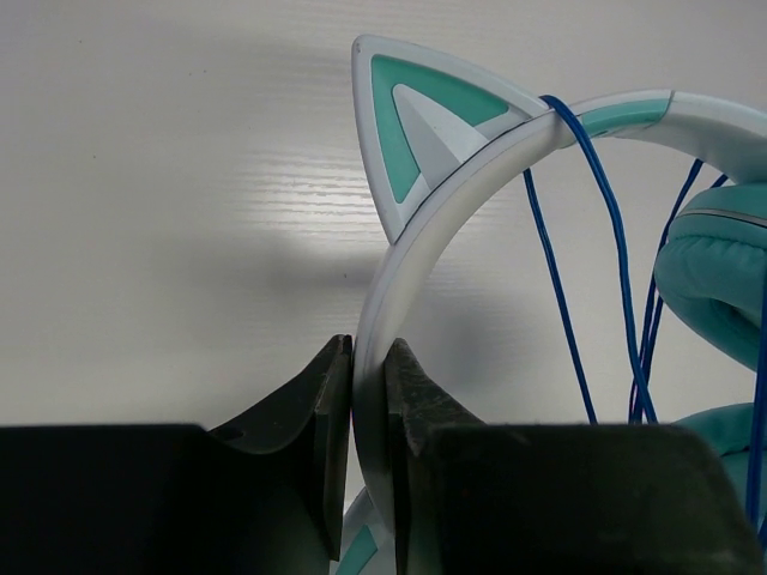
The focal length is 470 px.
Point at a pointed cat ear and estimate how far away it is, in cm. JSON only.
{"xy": [414, 126], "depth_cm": 11.3}
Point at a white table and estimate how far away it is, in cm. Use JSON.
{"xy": [180, 180], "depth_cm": 22.1}
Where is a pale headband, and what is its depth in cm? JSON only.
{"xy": [414, 252], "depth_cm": 11.6}
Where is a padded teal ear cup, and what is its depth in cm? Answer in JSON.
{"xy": [719, 270], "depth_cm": 13.0}
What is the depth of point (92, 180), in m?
0.21
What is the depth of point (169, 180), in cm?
21.9
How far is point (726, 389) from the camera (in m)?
0.33
